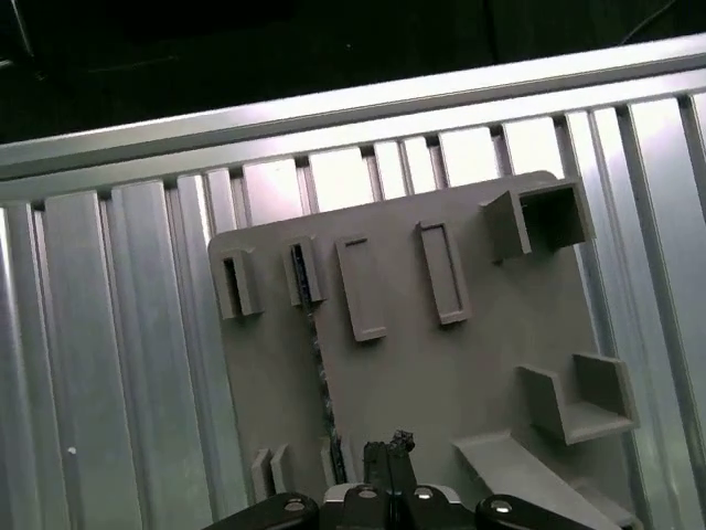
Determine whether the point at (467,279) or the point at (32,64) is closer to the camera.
point at (467,279)

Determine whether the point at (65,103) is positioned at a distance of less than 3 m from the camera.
Yes

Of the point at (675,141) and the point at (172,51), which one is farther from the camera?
point at (172,51)

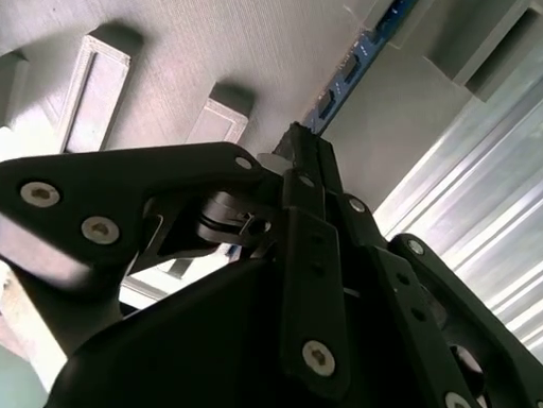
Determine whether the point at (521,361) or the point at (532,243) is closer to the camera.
point at (521,361)

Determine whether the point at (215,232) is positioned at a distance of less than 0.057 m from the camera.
No

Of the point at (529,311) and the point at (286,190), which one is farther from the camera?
point at (529,311)

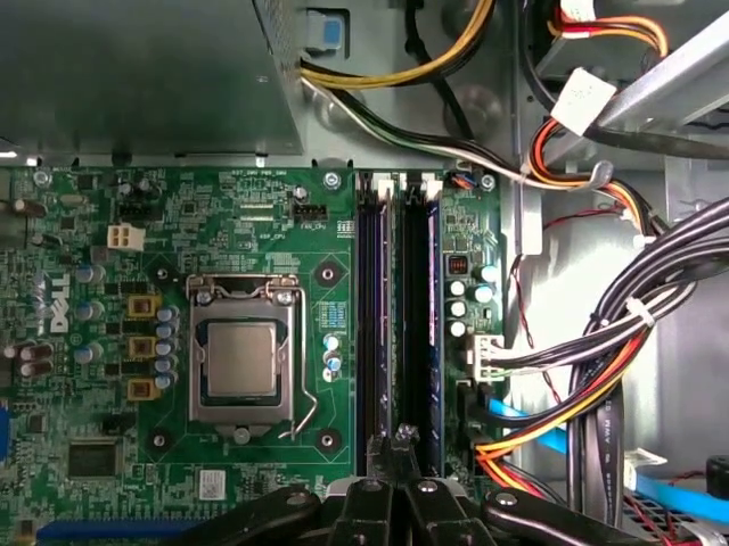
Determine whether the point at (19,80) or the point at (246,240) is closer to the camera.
point at (19,80)

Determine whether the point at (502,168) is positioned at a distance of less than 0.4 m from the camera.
Yes

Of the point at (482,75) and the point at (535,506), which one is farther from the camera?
point at (482,75)

